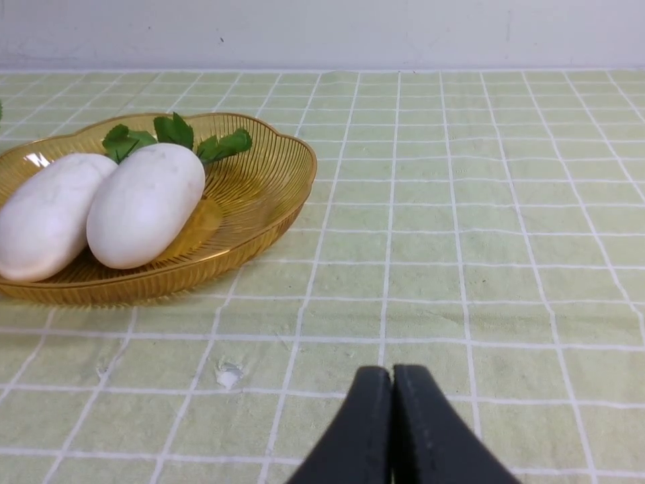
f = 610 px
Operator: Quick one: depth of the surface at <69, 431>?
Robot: It's roughly 314 millimetres from the lens.
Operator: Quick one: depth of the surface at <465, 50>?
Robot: It's roughly 756 millimetres from the lens.
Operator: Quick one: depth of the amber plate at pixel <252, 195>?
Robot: It's roughly 504 millimetres from the lens.
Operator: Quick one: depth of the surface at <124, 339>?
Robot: It's roughly 368 millimetres from the lens.
